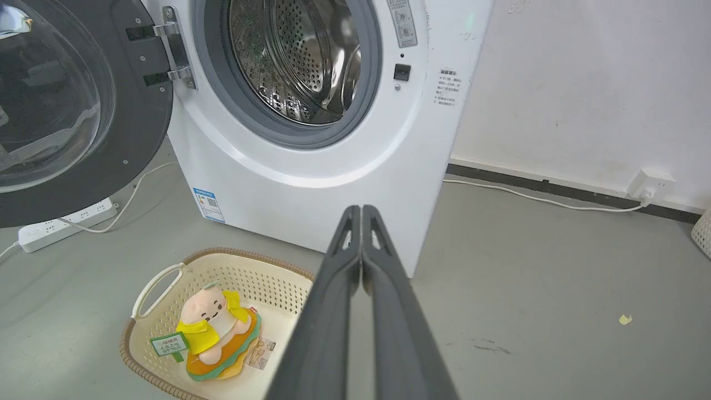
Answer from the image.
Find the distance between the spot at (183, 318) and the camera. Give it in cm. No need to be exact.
45
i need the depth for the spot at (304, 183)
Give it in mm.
573
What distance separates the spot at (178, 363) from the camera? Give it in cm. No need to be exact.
47
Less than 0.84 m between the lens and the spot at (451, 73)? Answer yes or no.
yes
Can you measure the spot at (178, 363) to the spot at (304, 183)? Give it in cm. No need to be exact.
40
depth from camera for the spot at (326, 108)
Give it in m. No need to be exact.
0.87
